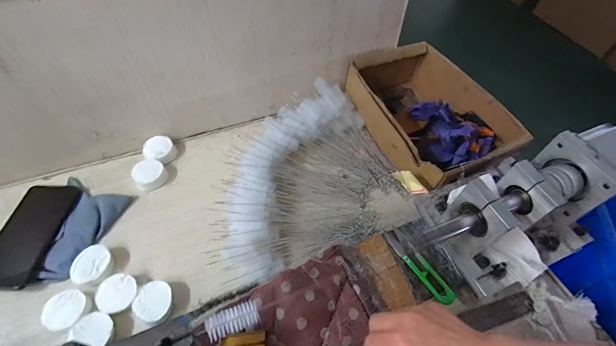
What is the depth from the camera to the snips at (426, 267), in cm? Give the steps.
Edge pixels: (388, 231), (451, 304)
True span parallel to the image plane ≈ 12.6 cm
Span in pixels = √((451 − 388)² + (304 − 231)²) = 96 px
Focal length ≈ 320 px
Depth = focal length × true span ÷ span in pixels = 320 × 12.6 ÷ 96 = 42.0 cm
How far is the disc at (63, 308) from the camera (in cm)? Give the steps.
Edge pixels: (44, 326), (84, 293)
True span parallel to the image plane ≈ 6.5 cm
Span in pixels = √((84 − 44)² + (326 − 293)²) = 52 px
Depth = focal length × true span ÷ span in pixels = 320 × 6.5 ÷ 52 = 40.0 cm
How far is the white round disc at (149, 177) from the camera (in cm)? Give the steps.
Edge pixels: (135, 183), (164, 166)
True span parallel to the image plane ≈ 5.5 cm
Span in pixels = √((164 − 135)² + (183 − 166)²) = 34 px
Depth = focal length × true span ÷ span in pixels = 320 × 5.5 ÷ 34 = 51.8 cm
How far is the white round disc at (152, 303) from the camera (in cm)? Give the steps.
Edge pixels: (153, 280), (153, 325)
True span parallel to the image plane ≈ 5.8 cm
Span in pixels = 325 − 280 = 45 px
Depth = focal length × true span ÷ span in pixels = 320 × 5.8 ÷ 45 = 41.2 cm
